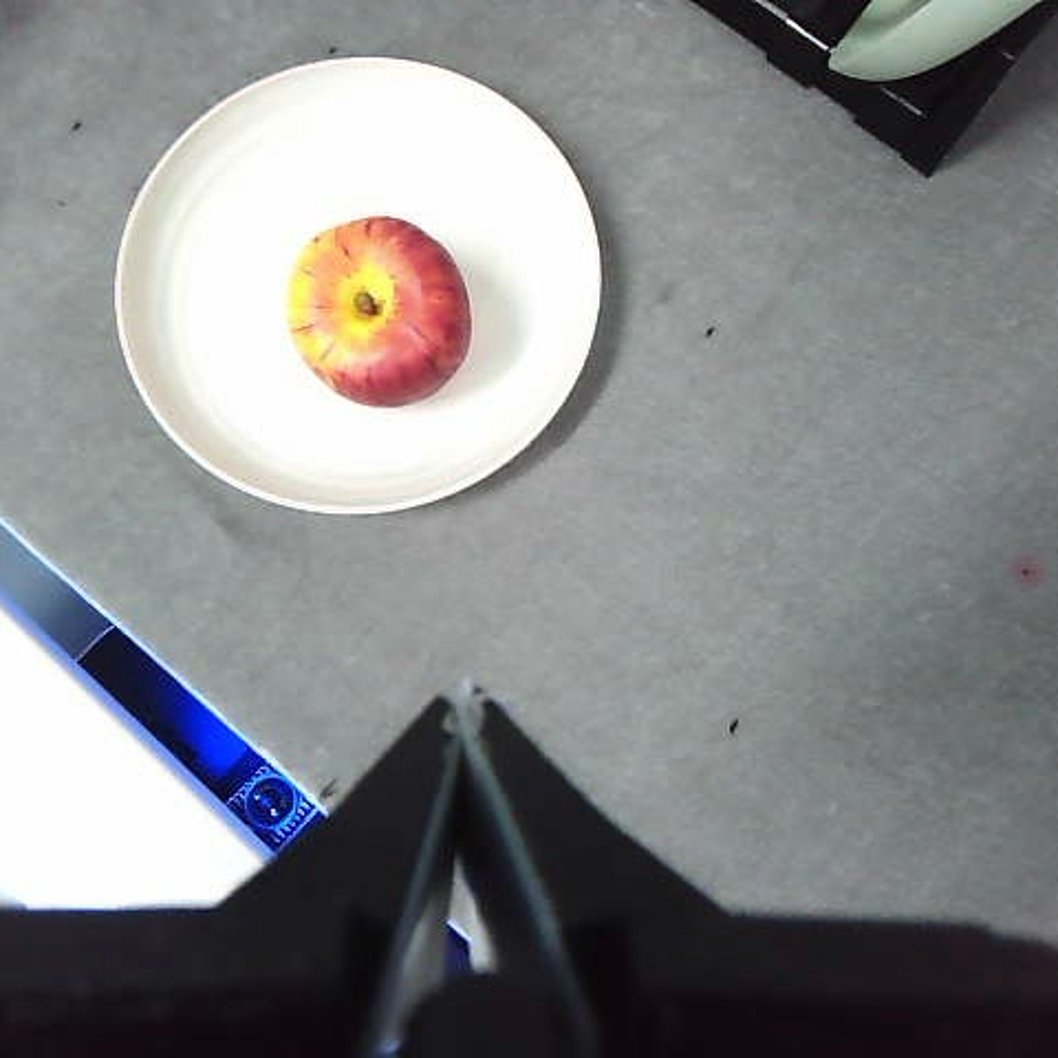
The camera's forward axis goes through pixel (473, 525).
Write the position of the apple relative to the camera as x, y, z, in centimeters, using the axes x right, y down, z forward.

[-3.5, -8.2, 37.0]

